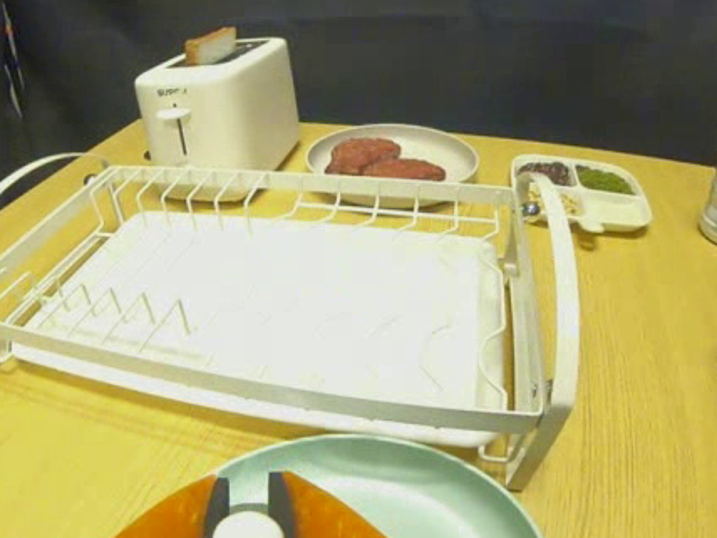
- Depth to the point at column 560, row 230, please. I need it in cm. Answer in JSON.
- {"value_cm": 27.0}
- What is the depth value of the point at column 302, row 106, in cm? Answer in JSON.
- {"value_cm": 85.7}
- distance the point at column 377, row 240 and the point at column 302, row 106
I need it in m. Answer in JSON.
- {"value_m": 0.458}
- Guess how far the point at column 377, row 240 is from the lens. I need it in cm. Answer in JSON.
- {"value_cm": 50.5}
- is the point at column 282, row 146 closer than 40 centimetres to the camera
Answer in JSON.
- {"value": false}
